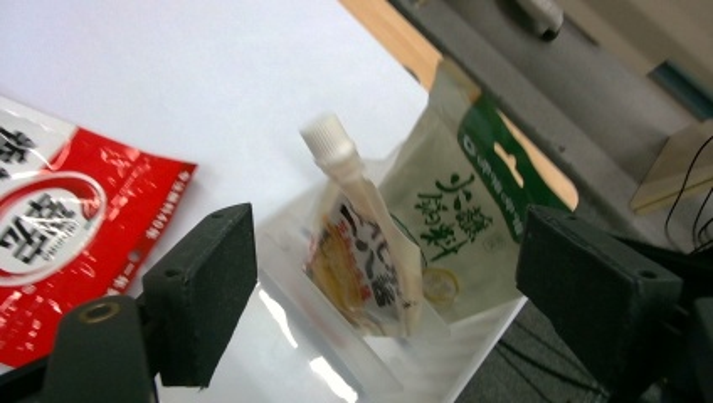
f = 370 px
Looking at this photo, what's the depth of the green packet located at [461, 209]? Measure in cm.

Relative to the camera, the green packet located at [461, 209] sits at a depth of 23.0 cm.

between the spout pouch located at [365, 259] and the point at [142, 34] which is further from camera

When the spout pouch located at [365, 259] and the point at [142, 34] are compared by camera distance, the farther is the point at [142, 34].

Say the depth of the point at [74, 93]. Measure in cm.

The camera is separated from the point at [74, 93] by 29.3 cm.

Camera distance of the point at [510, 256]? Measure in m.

In camera coordinates, the point at [510, 256] has a depth of 0.210 m.

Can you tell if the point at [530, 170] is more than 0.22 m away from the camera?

Nope.

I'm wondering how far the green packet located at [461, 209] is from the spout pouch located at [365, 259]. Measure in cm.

The spout pouch located at [365, 259] and the green packet located at [461, 209] are 7.6 cm apart.

